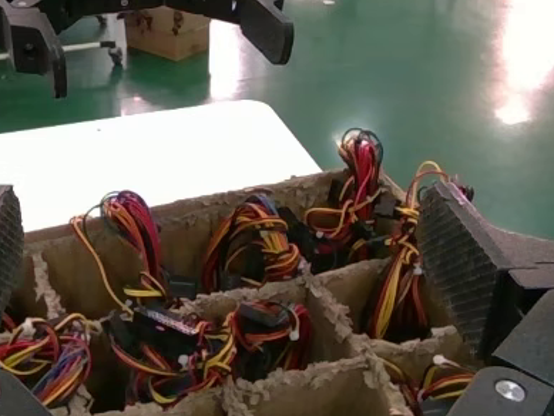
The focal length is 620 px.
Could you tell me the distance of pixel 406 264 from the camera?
46.4cm

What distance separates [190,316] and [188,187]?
1.831 ft

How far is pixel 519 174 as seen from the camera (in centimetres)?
241.5

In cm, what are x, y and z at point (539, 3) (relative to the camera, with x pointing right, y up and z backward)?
(153.3, 122.4, -390.4)

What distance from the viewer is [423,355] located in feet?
1.365

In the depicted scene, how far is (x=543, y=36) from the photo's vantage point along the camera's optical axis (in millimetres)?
3494

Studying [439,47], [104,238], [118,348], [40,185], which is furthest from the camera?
[439,47]

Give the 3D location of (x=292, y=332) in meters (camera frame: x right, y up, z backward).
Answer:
(0.008, -0.076, -0.396)

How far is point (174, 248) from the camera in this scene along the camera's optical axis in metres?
0.508

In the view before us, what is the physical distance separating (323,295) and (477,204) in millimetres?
1906

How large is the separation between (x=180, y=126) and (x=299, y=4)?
290.9 cm

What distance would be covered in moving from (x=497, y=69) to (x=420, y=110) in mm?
618

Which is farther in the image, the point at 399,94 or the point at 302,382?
the point at 399,94

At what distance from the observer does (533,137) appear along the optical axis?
263.2 cm

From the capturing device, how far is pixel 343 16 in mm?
3617

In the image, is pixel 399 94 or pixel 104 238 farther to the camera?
pixel 399 94

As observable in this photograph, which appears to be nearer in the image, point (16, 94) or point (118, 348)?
point (118, 348)

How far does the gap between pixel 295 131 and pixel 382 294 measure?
213.7 cm

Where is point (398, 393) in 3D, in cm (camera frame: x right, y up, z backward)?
(6.9, -10.9, -39.0)

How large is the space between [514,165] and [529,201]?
8.53 inches

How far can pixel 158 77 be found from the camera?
289.3 cm

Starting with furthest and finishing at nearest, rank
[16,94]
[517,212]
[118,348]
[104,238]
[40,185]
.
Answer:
[16,94] > [517,212] > [40,185] > [104,238] > [118,348]

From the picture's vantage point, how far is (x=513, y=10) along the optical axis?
3772 millimetres
